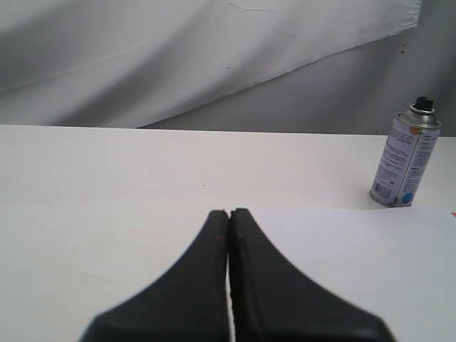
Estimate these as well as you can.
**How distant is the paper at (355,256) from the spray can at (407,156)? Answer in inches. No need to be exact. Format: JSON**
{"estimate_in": 7}

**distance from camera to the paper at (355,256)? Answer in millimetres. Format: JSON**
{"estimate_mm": 425}

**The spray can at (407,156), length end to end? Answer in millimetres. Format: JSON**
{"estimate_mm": 167}

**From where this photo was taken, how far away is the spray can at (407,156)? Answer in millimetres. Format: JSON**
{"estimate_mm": 491}

